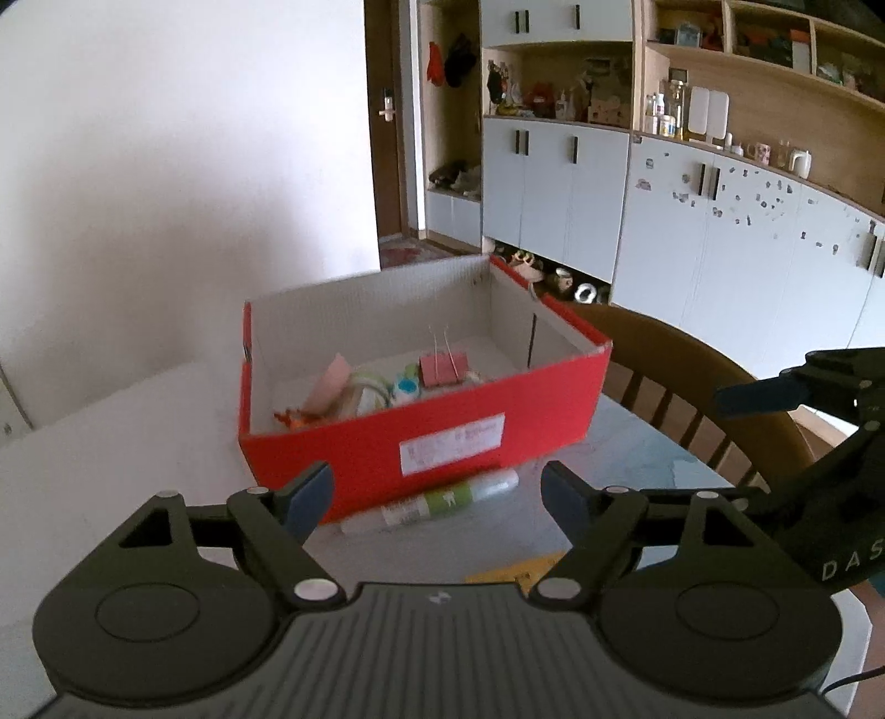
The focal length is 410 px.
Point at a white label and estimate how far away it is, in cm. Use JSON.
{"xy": [468, 440], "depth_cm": 28.6}
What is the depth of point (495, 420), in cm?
28.3
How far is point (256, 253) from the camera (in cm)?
104.5
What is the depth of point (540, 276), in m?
2.279
